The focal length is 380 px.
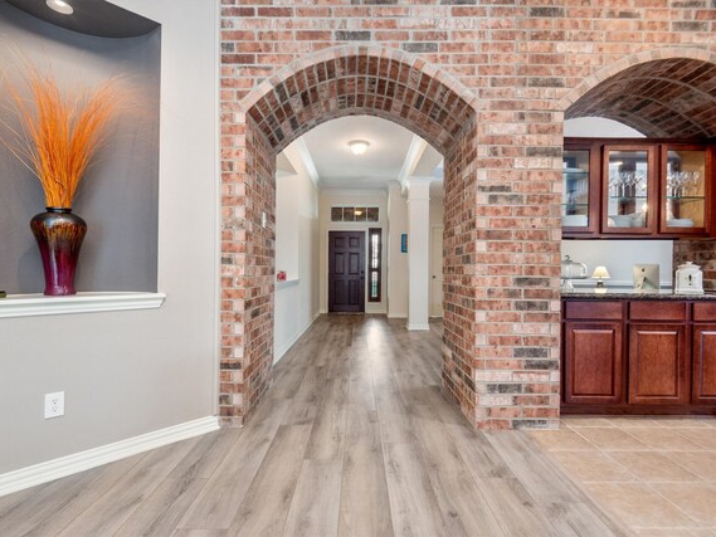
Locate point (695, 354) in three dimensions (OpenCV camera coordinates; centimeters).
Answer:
(220, 56, 246)

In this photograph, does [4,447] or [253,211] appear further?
[253,211]

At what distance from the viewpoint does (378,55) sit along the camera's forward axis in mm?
2277

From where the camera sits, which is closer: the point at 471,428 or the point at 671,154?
the point at 471,428

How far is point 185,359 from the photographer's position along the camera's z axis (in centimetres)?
220

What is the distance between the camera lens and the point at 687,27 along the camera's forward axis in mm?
2264

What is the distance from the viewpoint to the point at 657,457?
1971 millimetres

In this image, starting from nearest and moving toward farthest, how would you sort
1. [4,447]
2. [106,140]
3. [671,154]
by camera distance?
[4,447] < [106,140] < [671,154]

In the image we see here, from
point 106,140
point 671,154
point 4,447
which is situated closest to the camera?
point 4,447

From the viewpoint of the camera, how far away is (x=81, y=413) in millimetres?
1851

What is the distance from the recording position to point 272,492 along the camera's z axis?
1634mm

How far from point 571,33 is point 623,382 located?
222 centimetres

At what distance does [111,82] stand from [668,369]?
385 centimetres

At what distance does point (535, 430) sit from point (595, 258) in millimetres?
4183

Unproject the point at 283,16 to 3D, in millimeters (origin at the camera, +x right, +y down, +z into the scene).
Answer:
(-451, -1529, 2294)

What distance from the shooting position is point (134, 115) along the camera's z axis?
7.14ft

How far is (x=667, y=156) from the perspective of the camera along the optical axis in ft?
8.94

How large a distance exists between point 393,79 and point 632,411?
107 inches

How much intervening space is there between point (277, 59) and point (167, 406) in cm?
214

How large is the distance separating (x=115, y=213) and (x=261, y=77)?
3.86 feet

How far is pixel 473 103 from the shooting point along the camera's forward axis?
229cm

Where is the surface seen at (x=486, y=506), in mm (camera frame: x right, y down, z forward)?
(525, 973, 1544)
